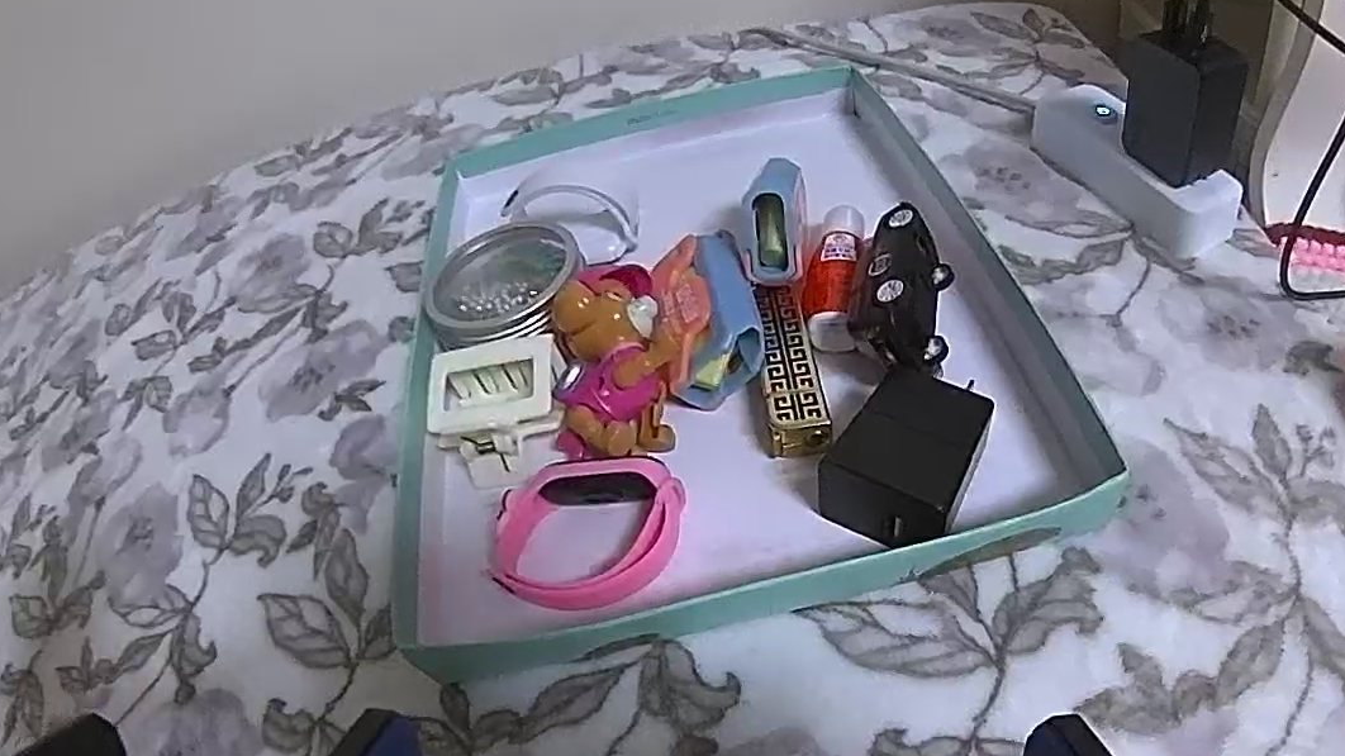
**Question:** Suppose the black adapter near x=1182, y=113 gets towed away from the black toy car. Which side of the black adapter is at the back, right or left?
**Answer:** Left

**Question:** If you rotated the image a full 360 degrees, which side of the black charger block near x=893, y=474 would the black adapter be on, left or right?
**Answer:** Right

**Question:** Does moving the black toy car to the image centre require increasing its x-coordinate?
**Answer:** No

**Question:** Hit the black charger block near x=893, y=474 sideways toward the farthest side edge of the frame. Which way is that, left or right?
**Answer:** Left

